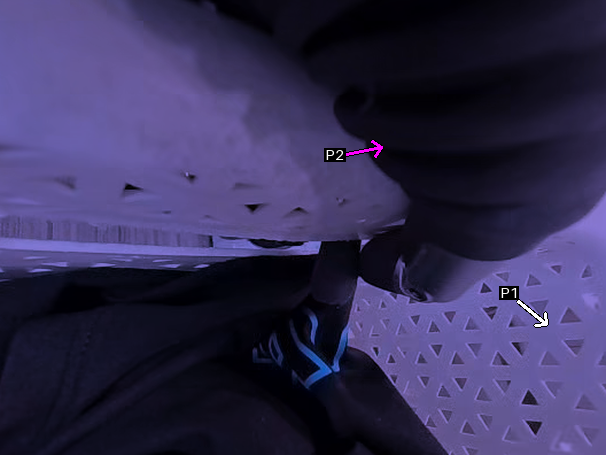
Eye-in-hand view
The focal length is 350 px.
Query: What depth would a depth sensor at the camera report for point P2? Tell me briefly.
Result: Looks like 0.062 meters.
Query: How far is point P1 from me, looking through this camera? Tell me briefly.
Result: 0.130 meters, roughly.
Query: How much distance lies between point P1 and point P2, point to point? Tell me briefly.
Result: About 0.114 meters apart.
